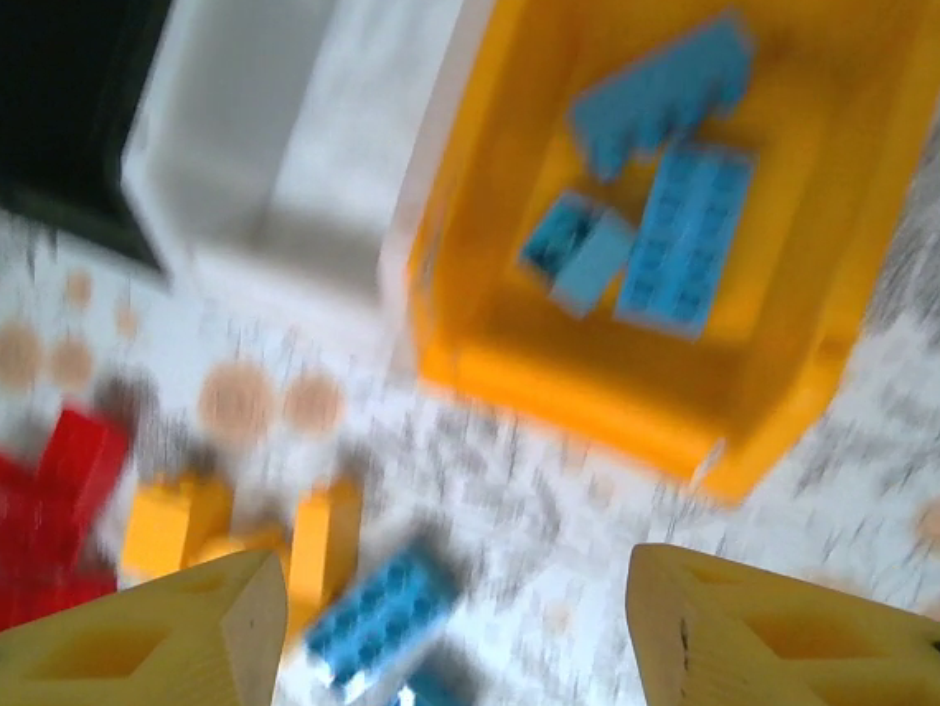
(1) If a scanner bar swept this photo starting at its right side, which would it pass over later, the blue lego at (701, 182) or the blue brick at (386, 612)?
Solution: the blue brick
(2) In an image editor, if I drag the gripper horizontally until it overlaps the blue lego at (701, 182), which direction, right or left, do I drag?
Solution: right
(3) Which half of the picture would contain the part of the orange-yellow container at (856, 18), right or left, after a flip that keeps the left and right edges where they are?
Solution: right
